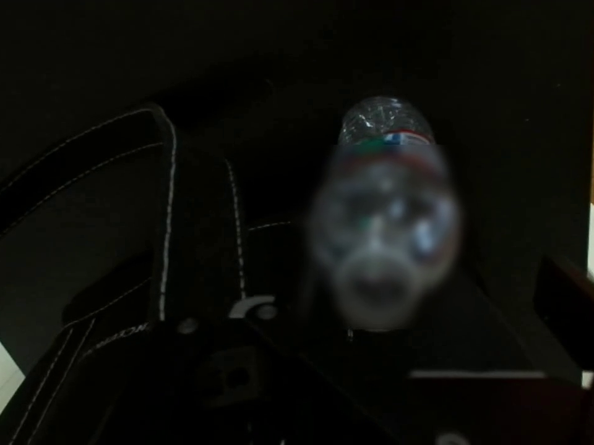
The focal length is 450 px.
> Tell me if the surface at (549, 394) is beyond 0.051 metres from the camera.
yep
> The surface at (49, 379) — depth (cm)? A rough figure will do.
roughly 35 centimetres
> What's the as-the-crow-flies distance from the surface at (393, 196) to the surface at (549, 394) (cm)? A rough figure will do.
roughly 11 centimetres
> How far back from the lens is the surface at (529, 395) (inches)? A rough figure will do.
roughly 3 inches
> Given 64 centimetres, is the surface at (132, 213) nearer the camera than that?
yep
